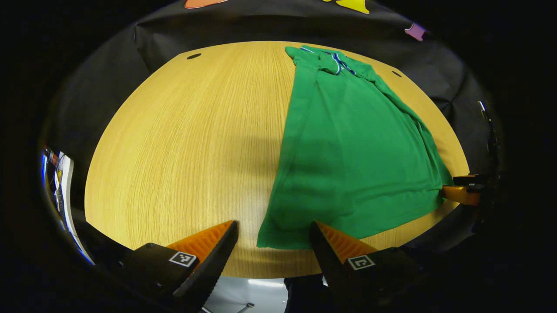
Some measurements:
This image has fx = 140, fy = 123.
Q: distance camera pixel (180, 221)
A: Around 11.9 cm
